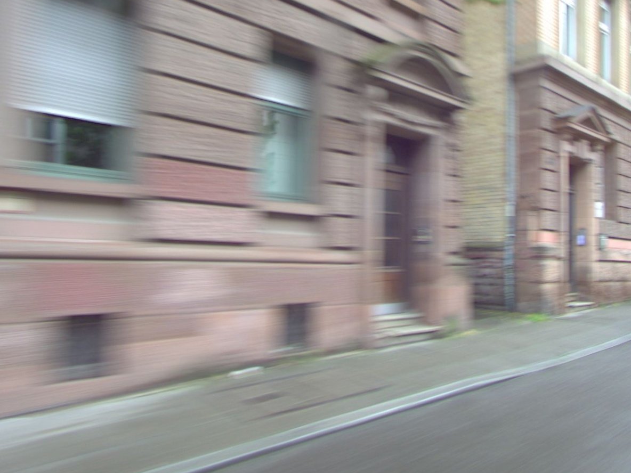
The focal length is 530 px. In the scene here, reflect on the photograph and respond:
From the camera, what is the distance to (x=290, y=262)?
6257mm

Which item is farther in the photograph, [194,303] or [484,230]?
[484,230]

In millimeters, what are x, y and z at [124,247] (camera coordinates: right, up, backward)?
(-1807, -99, -4974)

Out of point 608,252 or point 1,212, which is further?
point 608,252

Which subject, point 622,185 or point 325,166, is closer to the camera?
point 325,166

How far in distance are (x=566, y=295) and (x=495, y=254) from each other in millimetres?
1610

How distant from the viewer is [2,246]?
430cm

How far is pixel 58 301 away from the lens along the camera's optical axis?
454 centimetres

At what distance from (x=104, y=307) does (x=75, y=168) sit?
4.52 ft

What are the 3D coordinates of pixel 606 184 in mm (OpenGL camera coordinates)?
(7524, 1298, -13790)

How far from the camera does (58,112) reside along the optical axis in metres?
5.03

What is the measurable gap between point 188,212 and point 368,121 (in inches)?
114

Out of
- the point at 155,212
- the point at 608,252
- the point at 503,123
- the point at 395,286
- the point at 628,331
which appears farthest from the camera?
the point at 608,252

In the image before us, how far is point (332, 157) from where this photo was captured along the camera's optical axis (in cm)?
683

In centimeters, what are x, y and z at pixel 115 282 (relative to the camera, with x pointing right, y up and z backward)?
(-186, -41, -488)

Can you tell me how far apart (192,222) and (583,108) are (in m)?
9.28

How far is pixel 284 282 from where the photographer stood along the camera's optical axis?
244 inches

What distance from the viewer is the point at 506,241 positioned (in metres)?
11.3

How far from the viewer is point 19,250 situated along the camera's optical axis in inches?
172

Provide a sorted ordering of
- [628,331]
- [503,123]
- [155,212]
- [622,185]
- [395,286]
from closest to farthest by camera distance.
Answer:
[155,212], [395,286], [628,331], [503,123], [622,185]

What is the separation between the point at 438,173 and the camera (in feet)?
26.9

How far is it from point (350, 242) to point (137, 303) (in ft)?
9.78

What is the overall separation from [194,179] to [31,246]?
170 cm
